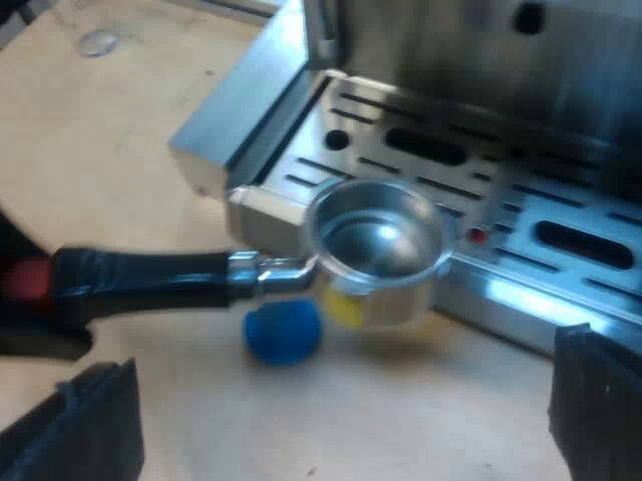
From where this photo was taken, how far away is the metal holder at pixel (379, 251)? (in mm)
264 millimeters
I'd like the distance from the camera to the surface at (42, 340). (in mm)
249 millimeters
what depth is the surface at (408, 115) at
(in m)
0.414 meters
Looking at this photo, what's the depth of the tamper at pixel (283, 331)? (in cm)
37.7 centimeters
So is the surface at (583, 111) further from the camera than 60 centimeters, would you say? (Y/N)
N
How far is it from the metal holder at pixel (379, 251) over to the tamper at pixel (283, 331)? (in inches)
5.2 inches
